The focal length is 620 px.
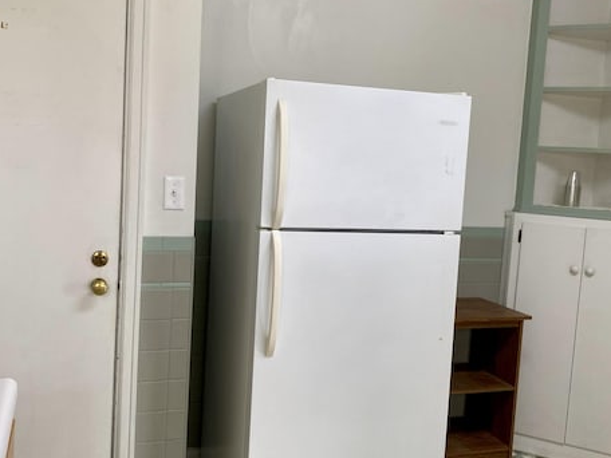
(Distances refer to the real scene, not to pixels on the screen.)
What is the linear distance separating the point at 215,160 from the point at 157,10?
0.75 m

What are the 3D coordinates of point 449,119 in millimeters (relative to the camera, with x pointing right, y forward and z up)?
(493, 2131, 375)

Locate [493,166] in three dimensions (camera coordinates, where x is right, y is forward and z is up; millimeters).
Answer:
(928, 3076, 308)

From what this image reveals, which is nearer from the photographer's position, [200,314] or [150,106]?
[150,106]

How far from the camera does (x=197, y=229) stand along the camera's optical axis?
2.61m

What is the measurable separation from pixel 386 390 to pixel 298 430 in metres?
0.34

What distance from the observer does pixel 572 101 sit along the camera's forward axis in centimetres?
315

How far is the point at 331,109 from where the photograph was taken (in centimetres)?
198

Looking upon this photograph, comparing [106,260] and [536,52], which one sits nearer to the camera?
[106,260]

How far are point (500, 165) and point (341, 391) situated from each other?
61.2 inches

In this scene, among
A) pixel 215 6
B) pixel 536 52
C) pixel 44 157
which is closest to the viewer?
pixel 44 157

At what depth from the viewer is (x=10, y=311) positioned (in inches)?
75.7

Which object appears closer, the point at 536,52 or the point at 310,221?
the point at 310,221

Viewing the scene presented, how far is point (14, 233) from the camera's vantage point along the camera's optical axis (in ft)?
6.23

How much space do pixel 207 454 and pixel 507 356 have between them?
141cm

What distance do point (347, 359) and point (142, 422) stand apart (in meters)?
0.73

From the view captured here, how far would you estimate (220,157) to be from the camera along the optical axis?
246 centimetres

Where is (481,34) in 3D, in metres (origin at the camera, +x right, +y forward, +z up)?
(0.85, 2.98, 0.94)

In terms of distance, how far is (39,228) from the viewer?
6.31 ft

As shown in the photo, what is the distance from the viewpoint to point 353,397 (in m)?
2.13

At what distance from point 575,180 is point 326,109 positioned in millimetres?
1633

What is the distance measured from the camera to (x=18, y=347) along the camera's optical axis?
1937 millimetres

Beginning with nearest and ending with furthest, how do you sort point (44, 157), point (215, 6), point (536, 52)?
point (44, 157) → point (215, 6) → point (536, 52)
